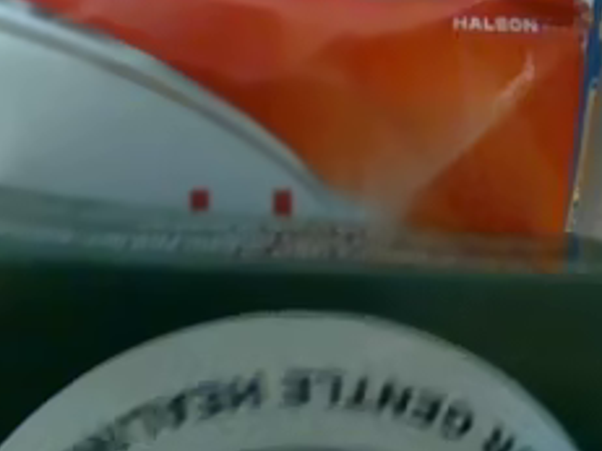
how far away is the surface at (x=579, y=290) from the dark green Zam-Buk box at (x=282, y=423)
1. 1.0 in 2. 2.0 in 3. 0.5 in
1
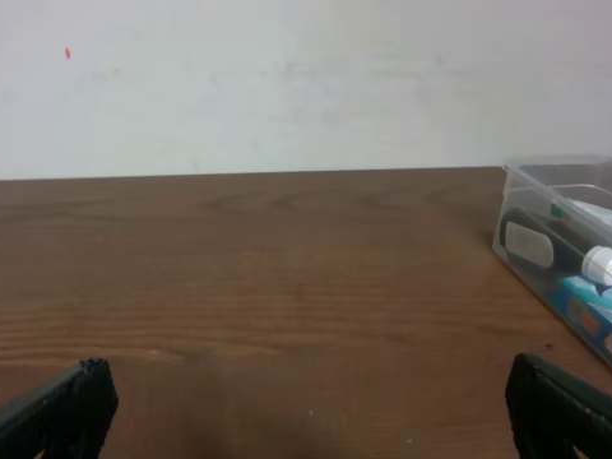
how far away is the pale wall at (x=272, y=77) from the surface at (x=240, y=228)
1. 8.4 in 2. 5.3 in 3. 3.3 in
1
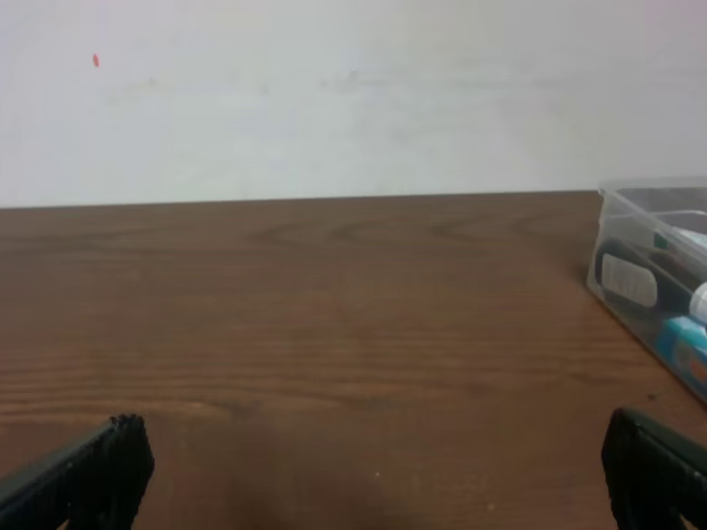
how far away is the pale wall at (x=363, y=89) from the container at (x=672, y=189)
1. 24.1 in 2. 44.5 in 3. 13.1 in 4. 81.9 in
3
